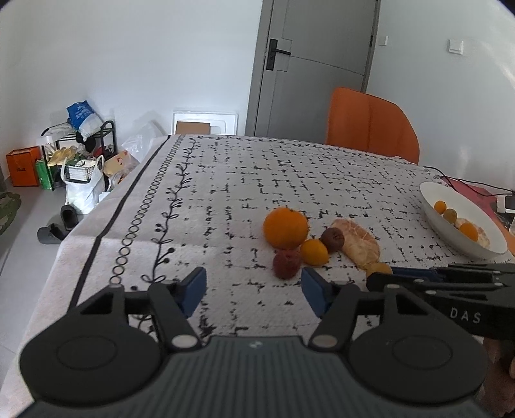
Q1. The small orange fruit @ (285, 227) is the target. Does the black lever handle need to go farther from the camera or closer to it to reach it? Answer with one word.
A1. closer

Q2. Is the red fruit @ (286, 260) small enough across to fit between gripper fingers set to 37 mm? Answer yes or no.
A2. Yes.

Q3. Is the red fruit @ (286, 260) farther from the camera or closer to it than the black lever handle?
A3. closer

Q4. To place the black lever handle at the small orange fruit @ (285, 227), would a person move it down or up in the picture?
A4. down

Q5. Which way in the image, up or down, should the robot move the red fruit @ (286, 260) to put it at the black lever handle?
A5. up

